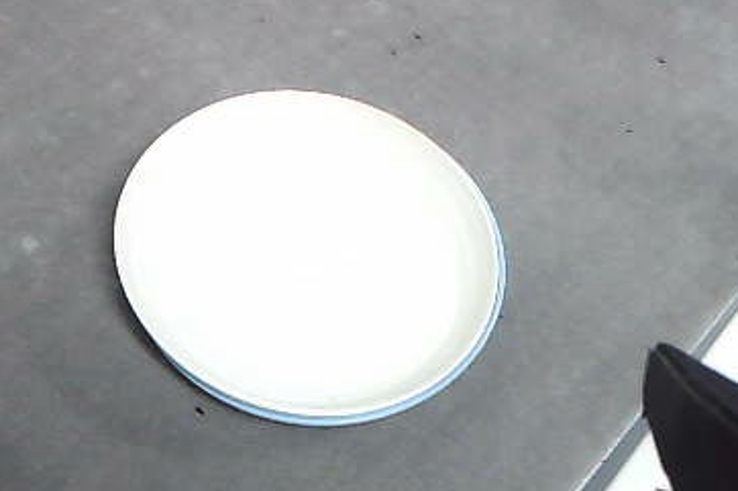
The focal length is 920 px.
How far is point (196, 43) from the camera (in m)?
0.61
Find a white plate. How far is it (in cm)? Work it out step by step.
Position in the image: (312, 253)
Endpoints: (132, 170), (482, 345)
Size in the image = √((482 − 132)² + (345 − 170)²) = 391 px
Actual size ≈ 21.6 cm
Depth = focal length × actual size ÷ size in the image = 920 × 21.6 ÷ 391 = 50.8 cm
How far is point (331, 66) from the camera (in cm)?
60.7
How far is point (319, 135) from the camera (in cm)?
55.5
